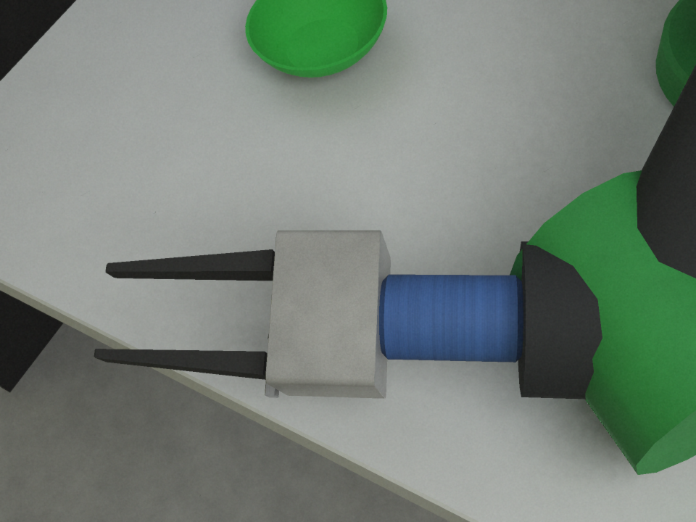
For this image, determine the depth of the bowl at [314, 33].
(a) 68.9 cm
(b) 42.8 cm
=> a
Is the spot at pixel [499, 313] set back farther from the camera than the spot at pixel [92, 175]?
(a) Yes
(b) No
=> b
Under 51 cm from the camera, the spot at pixel [636, 452]?
(a) No
(b) Yes
=> b
Would you say the spot at pixel [187, 217] sits under 40 cm away from the camera?
(a) No
(b) Yes
=> a
Can you estimate how far the bowl at [314, 33] is from the spot at pixel [343, 286]?
(a) 6.9 cm
(b) 15.1 cm
(c) 32.9 cm
(d) 3.2 cm
=> c
what depth is the spot at pixel [288, 264] at
(a) 66.9 cm
(b) 44.2 cm
=> b
In three-dimensional space, how far apart are the spot at pixel [92, 175] and the spot at pixel [288, 264]?
(a) 27.7 cm
(b) 73.3 cm
(c) 45.1 cm
=> a
If I drew a straight line from the spot at pixel [499, 313] to the spot at pixel [694, 230], how long would it be?
(a) 4.9 cm
(b) 43.7 cm
(c) 10.2 cm
(d) 21.1 cm
=> c
